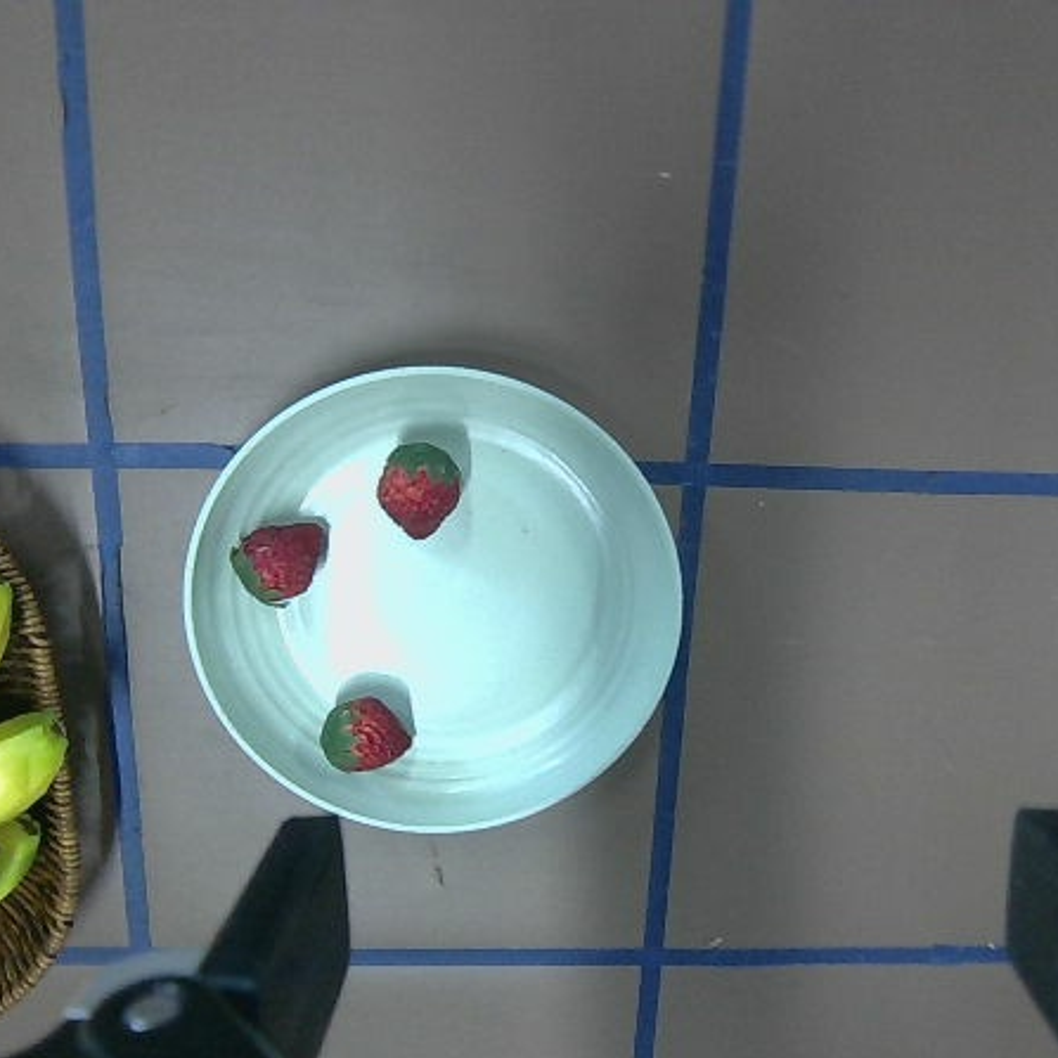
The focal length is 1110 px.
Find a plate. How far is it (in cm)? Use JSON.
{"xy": [517, 633], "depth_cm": 46.7}
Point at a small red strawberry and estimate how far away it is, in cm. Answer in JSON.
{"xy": [417, 486], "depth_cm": 41.6}
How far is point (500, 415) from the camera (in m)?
0.432
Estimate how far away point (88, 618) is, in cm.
46.0
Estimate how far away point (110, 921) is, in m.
0.505
